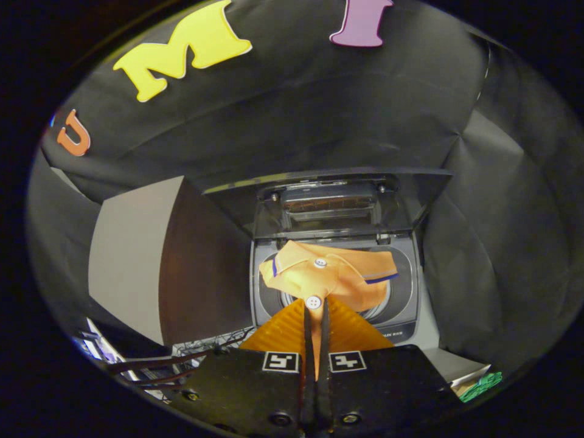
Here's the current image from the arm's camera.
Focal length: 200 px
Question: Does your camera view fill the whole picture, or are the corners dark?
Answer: The corners are dark, because the wide fisheye view is a rounded shape that doesn't fill the frame.

Question: Find which of the lid at (325,194) and the spot at (410,285) lies farther from the camera.
Answer: the spot at (410,285)

Question: Depth of the spot at (166,250) from the viewer?
Answer: 23.8 centimeters

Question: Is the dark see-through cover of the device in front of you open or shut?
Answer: Open

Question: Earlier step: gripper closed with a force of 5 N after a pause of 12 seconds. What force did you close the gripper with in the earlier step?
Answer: You closed the gripper with a force of 5 N.

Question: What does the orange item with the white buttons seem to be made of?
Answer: It seems to be made of fabric.

